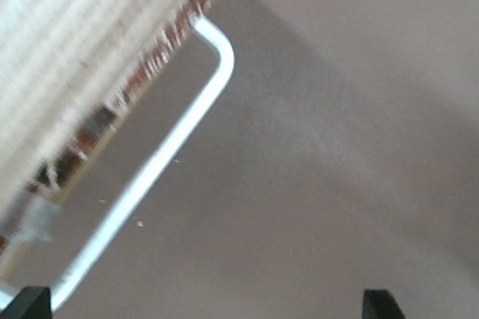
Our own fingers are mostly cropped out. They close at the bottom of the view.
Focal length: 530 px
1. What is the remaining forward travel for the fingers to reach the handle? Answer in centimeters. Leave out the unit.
23
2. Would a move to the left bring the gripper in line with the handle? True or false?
true
